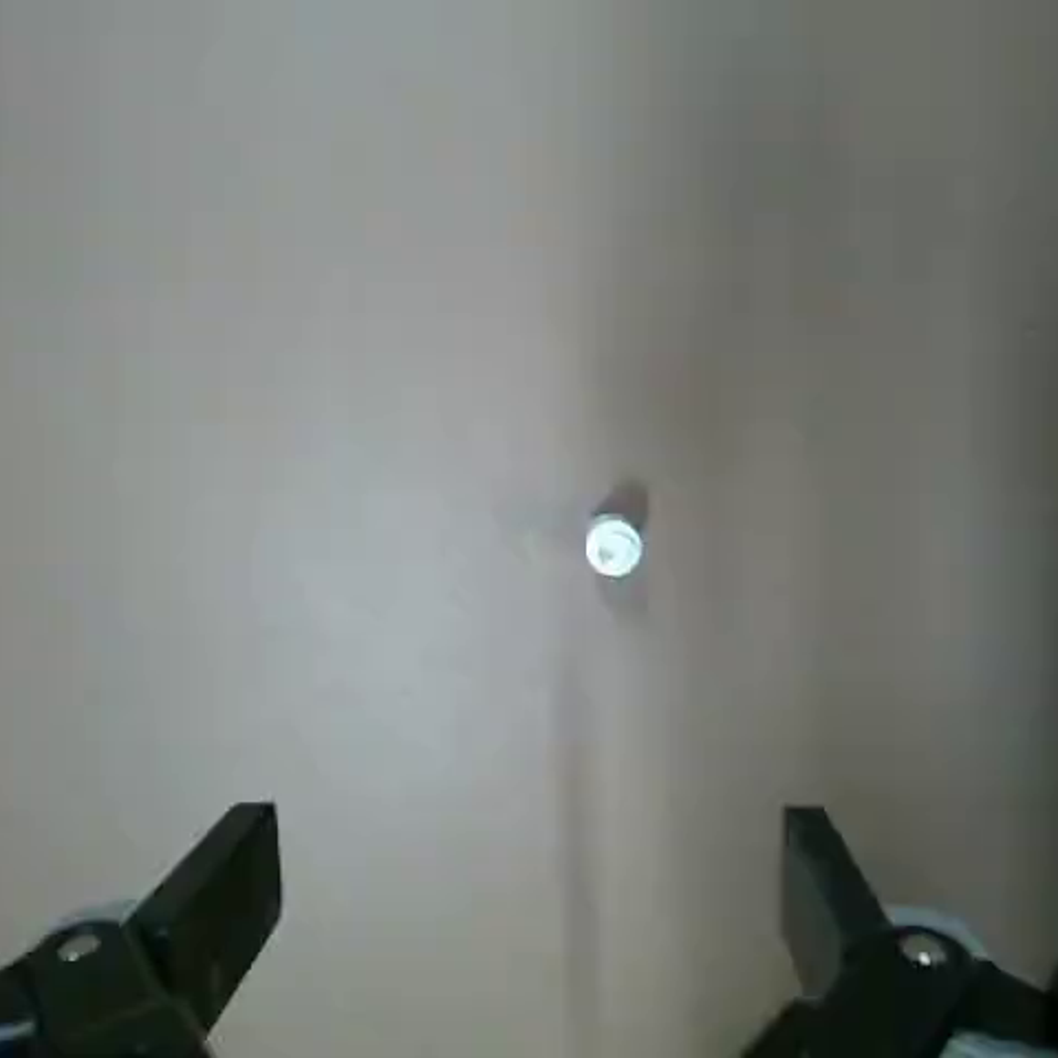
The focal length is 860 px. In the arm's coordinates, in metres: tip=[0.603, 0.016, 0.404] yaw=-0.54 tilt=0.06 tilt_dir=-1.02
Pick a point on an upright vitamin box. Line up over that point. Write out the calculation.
Upright vitamin box: pixel (616, 545)
Where the gripper would land: (544, 522)
Offset right in the image ≈ 0.043 m
Offset up in the image ≈ -0.007 m
Image right, in the arm's axes = (cos(yaw), sin(yaw)) = (cos(-0.54), sin(-0.54)) = (0.858, -0.514)
Image up, in the arm's axes = (-sin(yaw), cos(yaw)) = (0.514, 0.858)
Move = offset right · image right + offset up · image up = 0.043 · (0.858, -0.514) + (-0.007) · (0.514, 0.858) = (0.033, -0.028) m
New position = tip + move = (0.603, 0.016) + (0.033, -0.028) = (0.636, -0.012) m
Length of the move = √(0.033² + (-0.028)²) = 0.043 m
Lined up before moving (within 0.02 m)? 0.043 ≥ 0.02, so no
